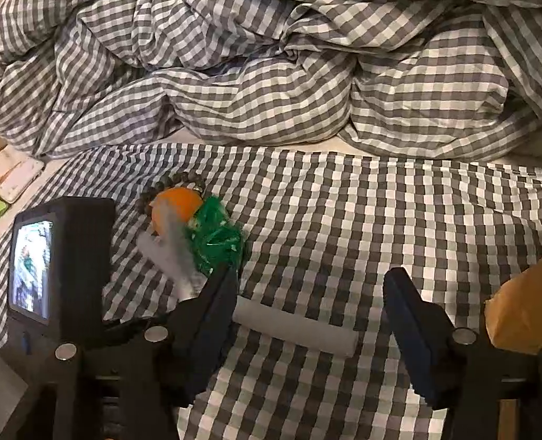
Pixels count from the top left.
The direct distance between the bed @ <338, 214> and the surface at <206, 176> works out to 0.17 m.
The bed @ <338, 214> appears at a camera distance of 0.30 m.
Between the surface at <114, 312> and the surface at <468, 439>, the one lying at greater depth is the surface at <114, 312>.
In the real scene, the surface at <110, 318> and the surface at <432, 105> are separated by 0.37 m, point to point.
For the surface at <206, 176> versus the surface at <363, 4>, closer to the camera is the surface at <363, 4>.
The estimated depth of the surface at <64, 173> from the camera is 0.44 m.
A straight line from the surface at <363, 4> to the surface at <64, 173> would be 0.48 m long.
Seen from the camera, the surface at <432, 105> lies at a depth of 0.27 m.
